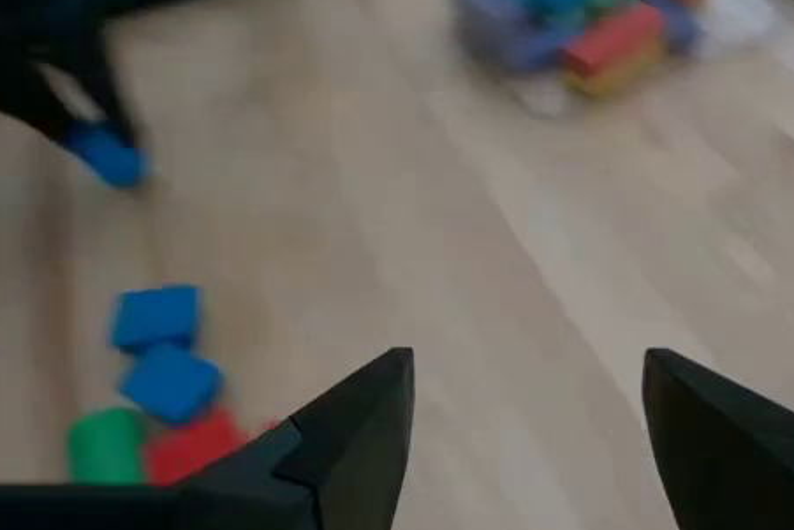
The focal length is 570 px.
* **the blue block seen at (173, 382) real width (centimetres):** 3.0
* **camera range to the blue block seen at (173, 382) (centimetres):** 25.6
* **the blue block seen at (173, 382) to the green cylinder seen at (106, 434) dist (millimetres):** 32
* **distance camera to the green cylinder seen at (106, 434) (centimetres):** 23.7
